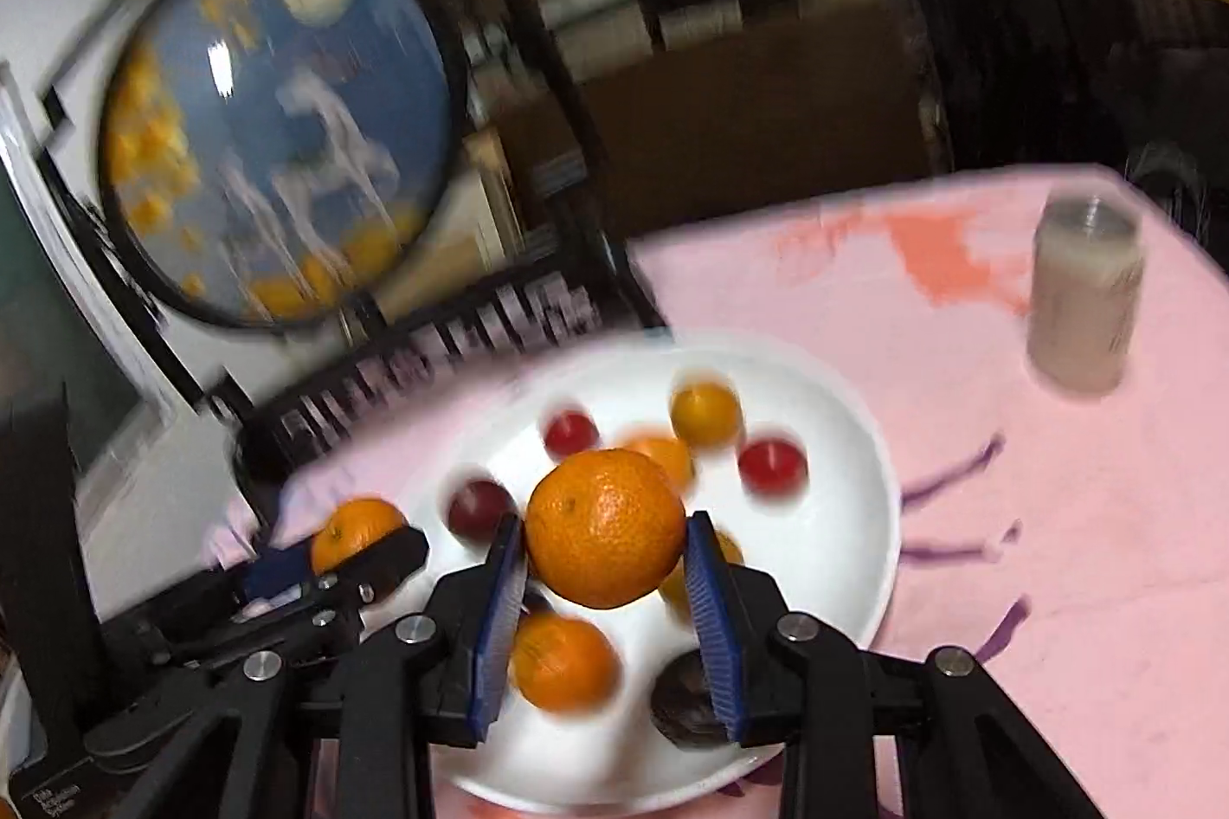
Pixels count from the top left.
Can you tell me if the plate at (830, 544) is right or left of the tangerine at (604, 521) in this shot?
Right.

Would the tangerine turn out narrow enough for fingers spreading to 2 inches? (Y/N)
Y.

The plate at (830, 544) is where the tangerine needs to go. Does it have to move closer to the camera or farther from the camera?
Farther.

